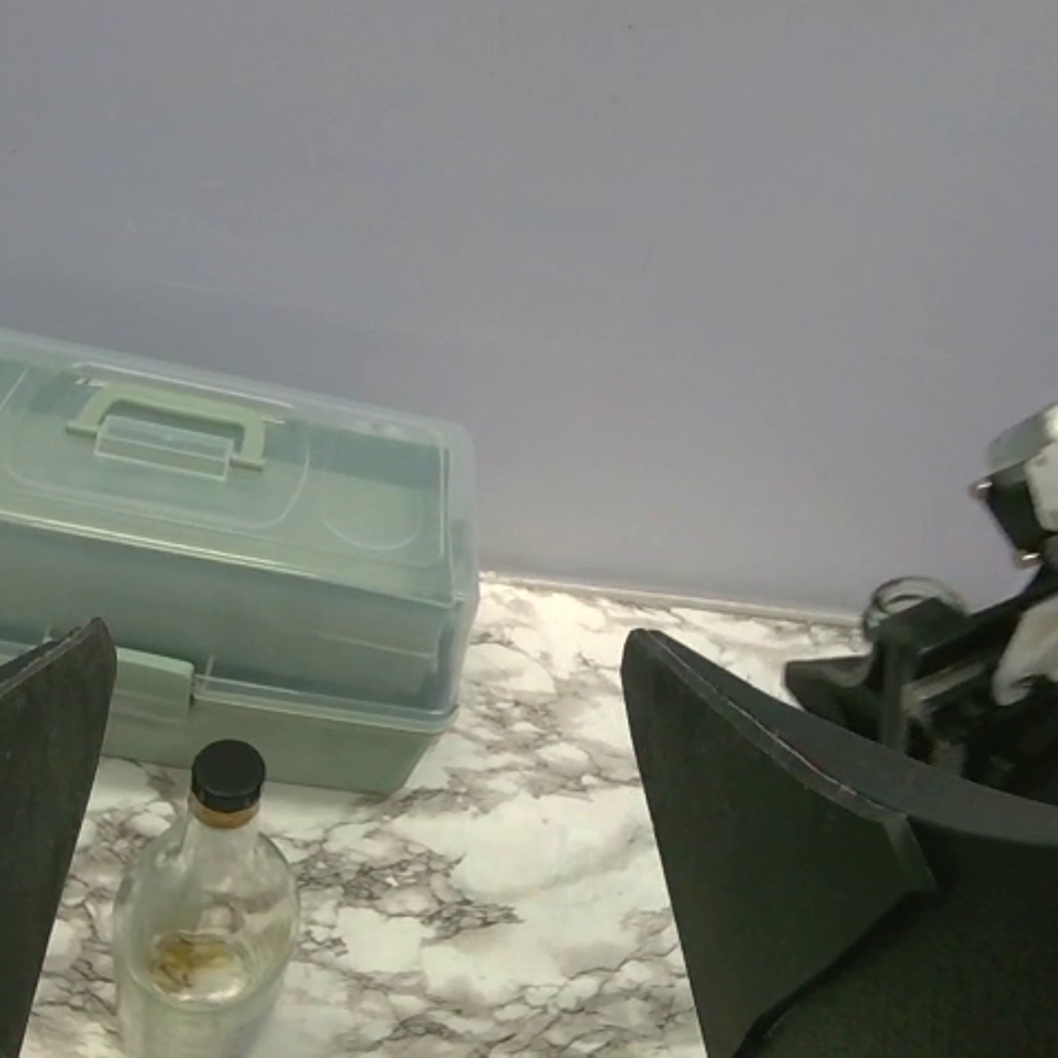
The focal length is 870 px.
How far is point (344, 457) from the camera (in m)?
0.569
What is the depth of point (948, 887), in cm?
6.2
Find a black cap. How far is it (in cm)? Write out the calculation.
Position in the image: (230, 770)
Endpoints: (192, 776), (265, 776)
Size in pixels = 265 − 192 = 73 px
Real size ≈ 2.7 cm
Depth = focal length × real size / size in pixels = 870 × 2.7 / 73 = 32.2 cm
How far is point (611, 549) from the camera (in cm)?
83.5
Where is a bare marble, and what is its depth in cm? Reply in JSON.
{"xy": [490, 915], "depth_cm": 58.0}
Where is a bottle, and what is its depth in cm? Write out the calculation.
Position in the image: (206, 904)
Endpoints: (117, 899), (296, 899)
Size in pixels = 296 − 117 = 179 px
Real size ≈ 8.2 cm
Depth = focal length × real size / size in pixels = 870 × 8.2 / 179 = 39.9 cm
